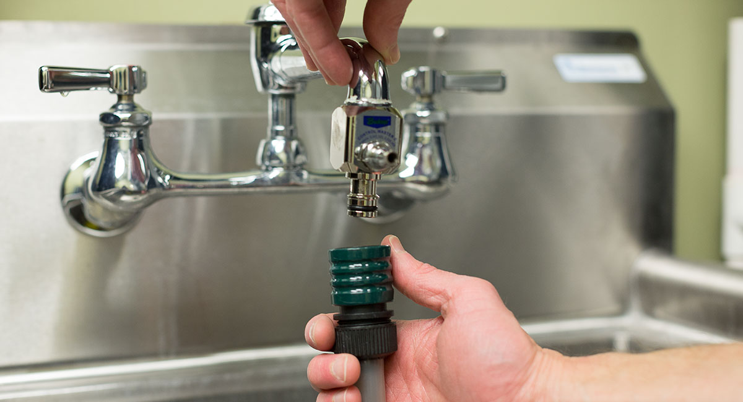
Width-wise, the vacuum breaker comes in at 0.04 m.
Width-wise, the green hose coupling seen at <363, 302> comes in at 0.03 m.
The object referred to as the vacuum breaker is roughly 0.09 m long.
Measured from the camera, the vacuum breaker is 0.53 m away.
The camera is separated from the faucet by 0.67 m.
The longest side of the green hose coupling seen at <363, 302> is approximately 0.06 m.
